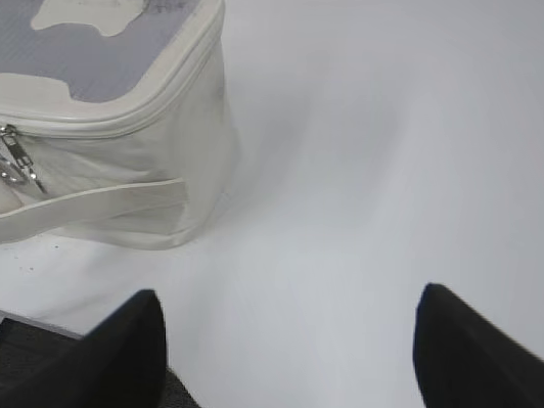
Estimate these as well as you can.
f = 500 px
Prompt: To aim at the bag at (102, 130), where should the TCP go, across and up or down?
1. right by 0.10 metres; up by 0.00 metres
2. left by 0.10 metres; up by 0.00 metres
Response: 2

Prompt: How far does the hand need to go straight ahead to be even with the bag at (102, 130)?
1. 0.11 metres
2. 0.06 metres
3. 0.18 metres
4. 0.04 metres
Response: 3

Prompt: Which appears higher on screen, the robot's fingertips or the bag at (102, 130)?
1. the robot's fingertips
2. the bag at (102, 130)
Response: 2

